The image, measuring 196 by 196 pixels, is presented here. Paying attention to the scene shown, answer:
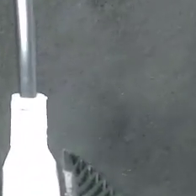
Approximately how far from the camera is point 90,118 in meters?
0.215

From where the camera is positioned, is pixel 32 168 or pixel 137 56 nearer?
pixel 32 168

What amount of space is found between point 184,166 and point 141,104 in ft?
0.158

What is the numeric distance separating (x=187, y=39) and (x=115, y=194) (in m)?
0.146

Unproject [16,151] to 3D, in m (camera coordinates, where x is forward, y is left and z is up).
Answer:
(0.118, 0.026, -0.017)

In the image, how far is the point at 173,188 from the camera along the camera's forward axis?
23.7 centimetres

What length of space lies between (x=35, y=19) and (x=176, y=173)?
0.124m

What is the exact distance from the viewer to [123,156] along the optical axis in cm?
22.4

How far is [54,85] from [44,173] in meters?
0.093

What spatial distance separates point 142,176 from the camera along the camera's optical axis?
230mm

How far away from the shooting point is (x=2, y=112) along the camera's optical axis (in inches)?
7.79

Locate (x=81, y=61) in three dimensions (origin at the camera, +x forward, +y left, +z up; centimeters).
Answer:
(21.0, 0.9, 2.0)

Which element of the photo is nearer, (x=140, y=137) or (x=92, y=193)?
(x=92, y=193)

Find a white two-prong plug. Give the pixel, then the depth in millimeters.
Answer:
(29, 178), 117 millimeters

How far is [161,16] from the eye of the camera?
22.3cm

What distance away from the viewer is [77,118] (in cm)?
21.2

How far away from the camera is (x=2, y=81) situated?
0.644 feet
